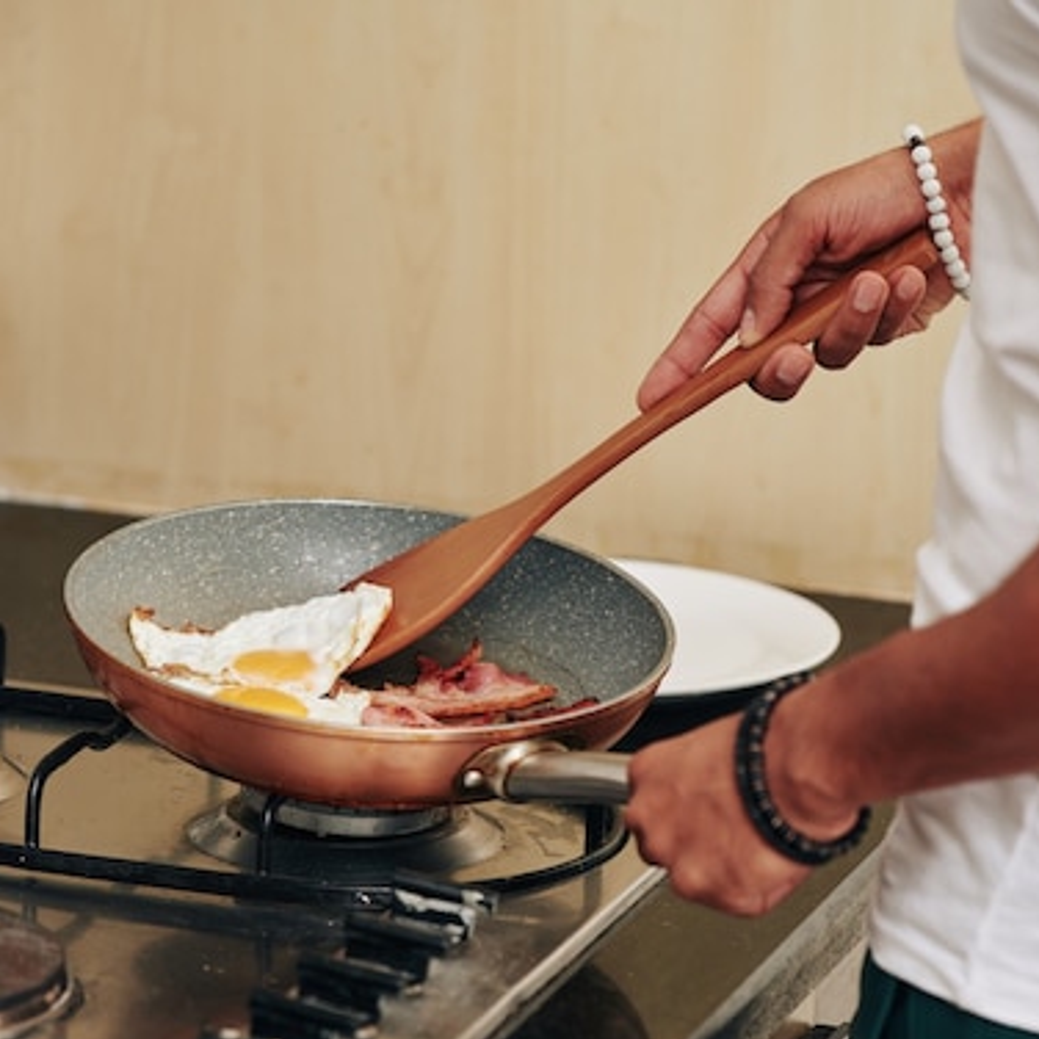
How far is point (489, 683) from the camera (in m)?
1.883
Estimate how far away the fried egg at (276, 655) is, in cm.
188.8
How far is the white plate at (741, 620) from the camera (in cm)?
211.6
